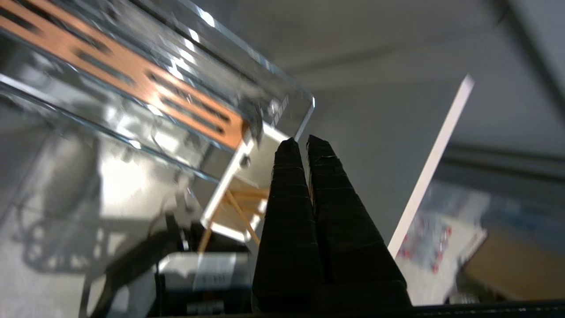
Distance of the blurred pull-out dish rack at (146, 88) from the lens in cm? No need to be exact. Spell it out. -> thirty-three centimetres
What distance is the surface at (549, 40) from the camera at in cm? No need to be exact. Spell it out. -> twenty-five centimetres
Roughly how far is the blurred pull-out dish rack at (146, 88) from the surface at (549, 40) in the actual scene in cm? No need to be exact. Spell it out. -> forty centimetres
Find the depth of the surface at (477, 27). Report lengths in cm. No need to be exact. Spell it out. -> twenty-nine centimetres
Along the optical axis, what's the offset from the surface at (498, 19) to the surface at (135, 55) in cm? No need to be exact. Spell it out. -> four centimetres
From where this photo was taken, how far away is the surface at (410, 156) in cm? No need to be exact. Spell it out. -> twenty-seven centimetres
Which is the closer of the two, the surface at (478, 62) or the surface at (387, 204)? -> the surface at (387, 204)
